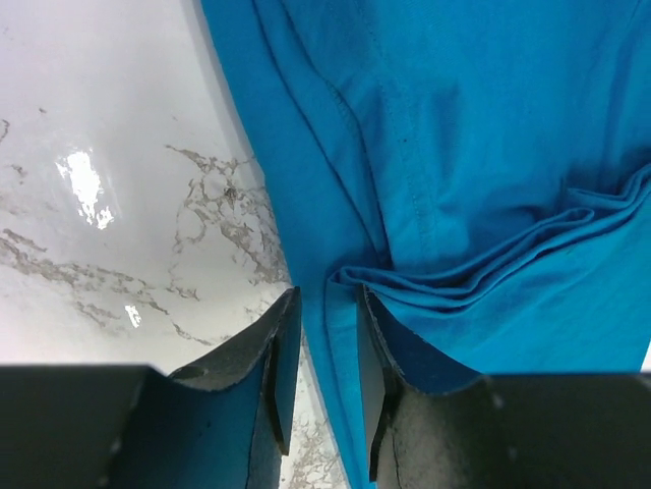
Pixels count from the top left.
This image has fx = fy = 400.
Straight-line distance, the spot at [565, 19] to the spot at [467, 268]? Measure in metres.
Answer: 0.103
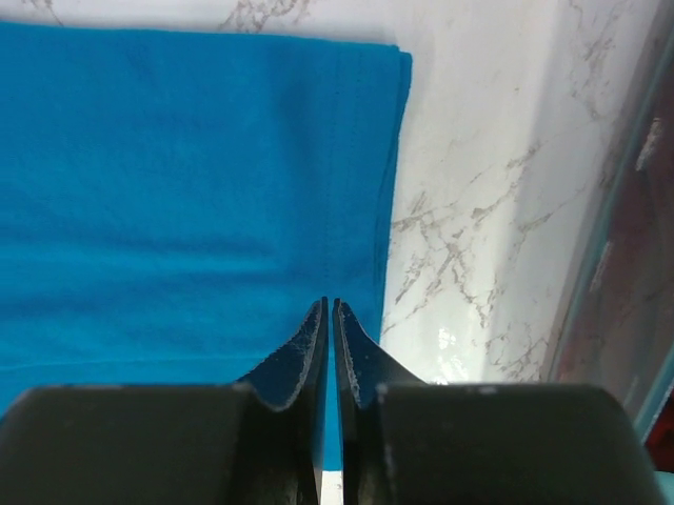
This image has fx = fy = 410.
Straight-line distance, the spot at [431, 22] to the spot at [284, 247]? Measure in metres.
Answer: 0.097
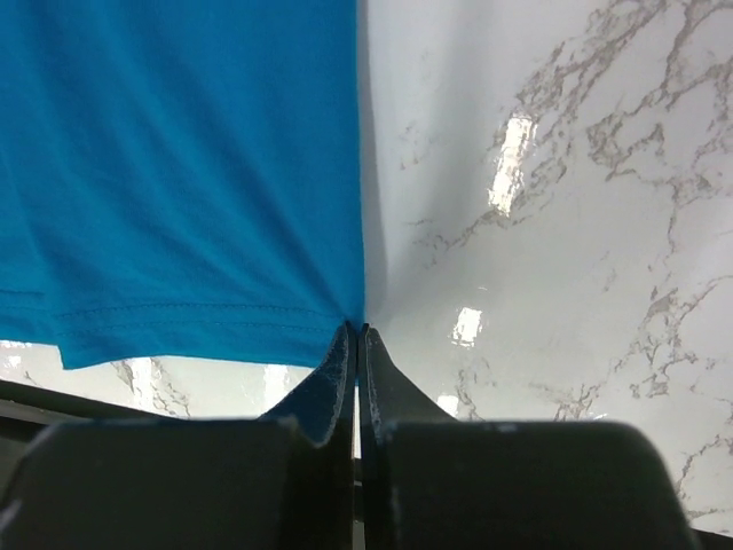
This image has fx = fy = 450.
Straight-line distance, the spot at [31, 174] to the spot at [65, 464]? Measure in metres.
Answer: 0.163
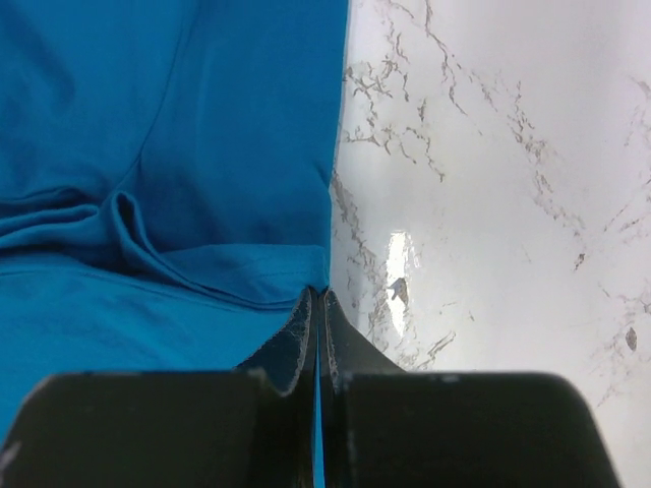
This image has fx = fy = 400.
Straight-line distance, the spot at [450, 429] to the spot at [79, 171]? Measure in metres.
Answer: 0.214
